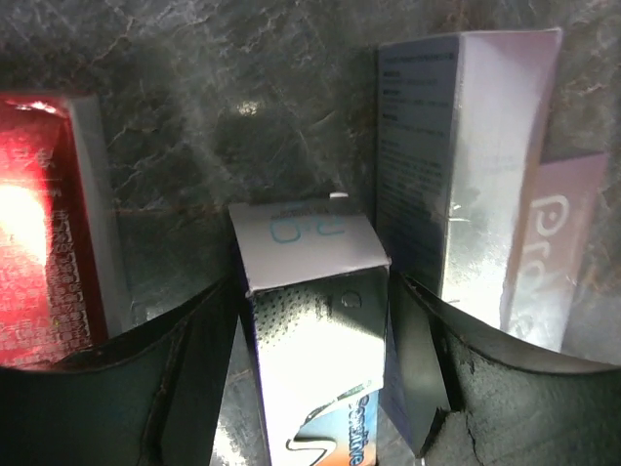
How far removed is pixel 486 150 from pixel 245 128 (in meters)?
0.079

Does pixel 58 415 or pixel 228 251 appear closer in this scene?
pixel 58 415

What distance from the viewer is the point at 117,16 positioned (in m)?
0.110

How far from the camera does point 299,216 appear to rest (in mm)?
137

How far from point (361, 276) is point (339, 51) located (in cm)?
7.9

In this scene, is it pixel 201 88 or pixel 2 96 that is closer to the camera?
pixel 2 96

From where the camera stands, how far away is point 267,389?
0.412 ft

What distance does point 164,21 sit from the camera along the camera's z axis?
0.114 metres

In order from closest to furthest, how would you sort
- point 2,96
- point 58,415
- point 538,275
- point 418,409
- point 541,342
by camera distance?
point 58,415, point 2,96, point 418,409, point 538,275, point 541,342

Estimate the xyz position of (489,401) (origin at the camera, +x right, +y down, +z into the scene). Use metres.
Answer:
(0.030, 0.028, 0.063)

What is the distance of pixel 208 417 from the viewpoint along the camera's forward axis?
0.357ft

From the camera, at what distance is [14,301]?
89mm

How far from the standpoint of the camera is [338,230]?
0.132 meters

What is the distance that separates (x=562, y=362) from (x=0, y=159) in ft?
0.374

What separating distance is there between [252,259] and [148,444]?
0.058 metres

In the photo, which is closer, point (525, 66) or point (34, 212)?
point (34, 212)

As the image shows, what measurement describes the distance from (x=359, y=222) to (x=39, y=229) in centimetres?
9.3

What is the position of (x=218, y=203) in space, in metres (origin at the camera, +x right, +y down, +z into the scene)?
(-0.033, -0.011, 0.139)

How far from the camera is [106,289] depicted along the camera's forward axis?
0.326 ft

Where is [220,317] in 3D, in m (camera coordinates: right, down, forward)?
(-0.029, 0.027, 0.122)

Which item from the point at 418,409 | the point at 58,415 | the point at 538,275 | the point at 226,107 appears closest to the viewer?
the point at 58,415

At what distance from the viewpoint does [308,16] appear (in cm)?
12.6
